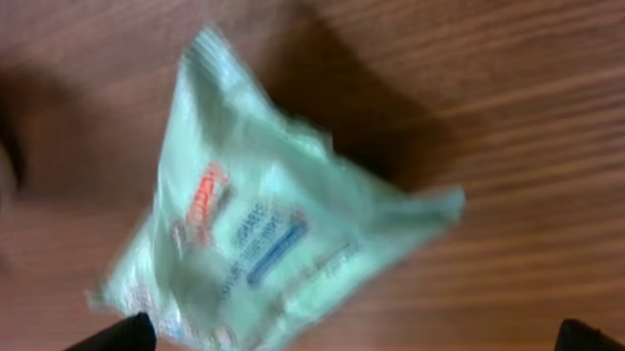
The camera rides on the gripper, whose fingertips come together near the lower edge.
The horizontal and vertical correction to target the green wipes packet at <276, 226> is 0.8 inches to the left and 0.6 inches up.
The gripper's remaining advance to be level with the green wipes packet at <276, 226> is 1.0 inches.
